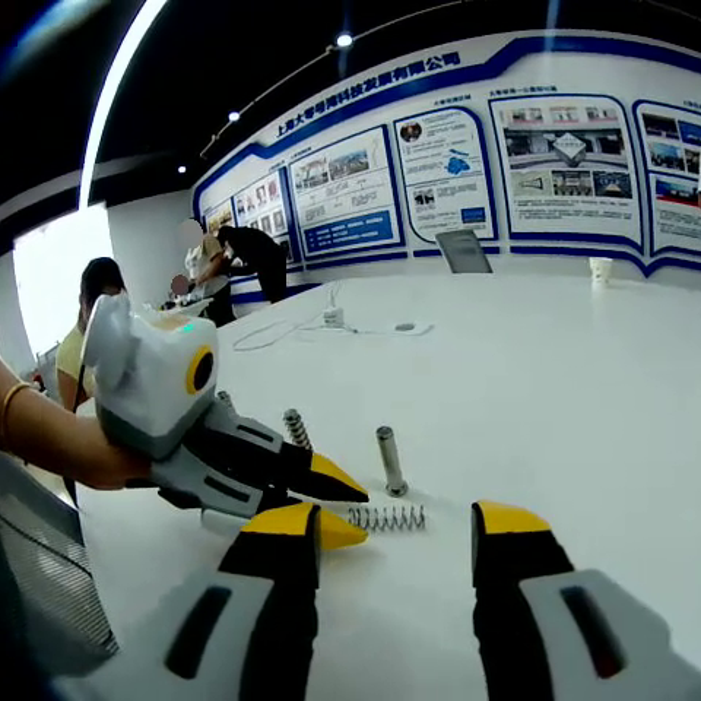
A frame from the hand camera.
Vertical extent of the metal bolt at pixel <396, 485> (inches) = 2.2
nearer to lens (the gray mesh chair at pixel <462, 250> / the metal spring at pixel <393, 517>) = metal spring
